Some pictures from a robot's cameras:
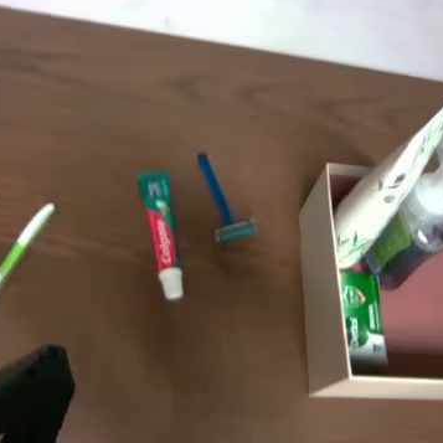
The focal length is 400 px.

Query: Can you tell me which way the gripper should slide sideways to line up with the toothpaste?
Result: left
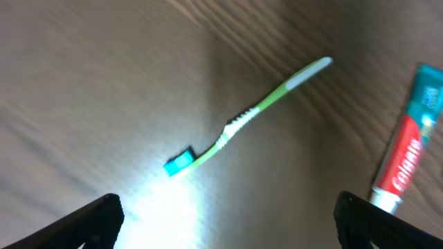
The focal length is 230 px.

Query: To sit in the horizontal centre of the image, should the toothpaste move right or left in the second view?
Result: left
